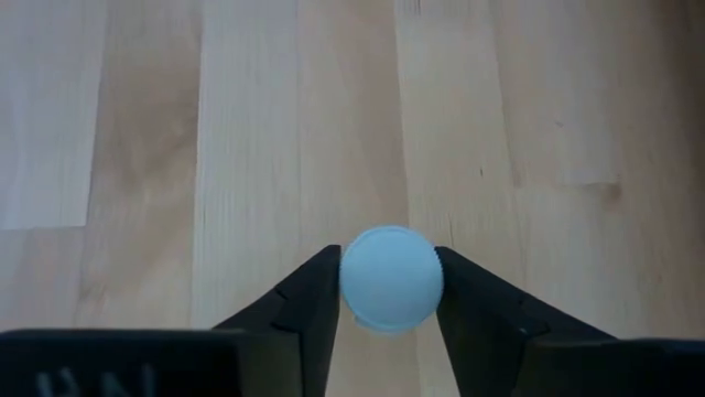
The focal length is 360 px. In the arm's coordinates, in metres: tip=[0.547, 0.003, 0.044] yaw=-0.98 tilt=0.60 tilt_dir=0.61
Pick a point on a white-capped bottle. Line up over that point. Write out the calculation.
White-capped bottle: at (392, 279)
Going straight down, the gripper lands at: (388, 264)
Offset right in the picture ~ 0.000 m
Offset up in the picture ~ -0.005 m
Picture right, in the arm's axes = (cos(yaw), sin(yaw)) = (cos(-0.98), sin(-0.98)) = (0.557, -0.830)
Picture up, in the arm's axes = (-sin(yaw), cos(yaw)) = (0.830, 0.557)
Move = offset right * picture right + offset up * picture up = 0.000 * (0.557, -0.830) + (-0.005) * (0.830, 0.557) = (-0.004, -0.003) m
Target = tip + move = (0.547, 0.003) + (-0.004, -0.003) = (0.543, 0.000) m
Distance to move = sqrt((-0.004)**2 + (-0.003)**2) = 0.005 m
Already lined up (within 0.02 m)? 0.005 < 0.02, so yes
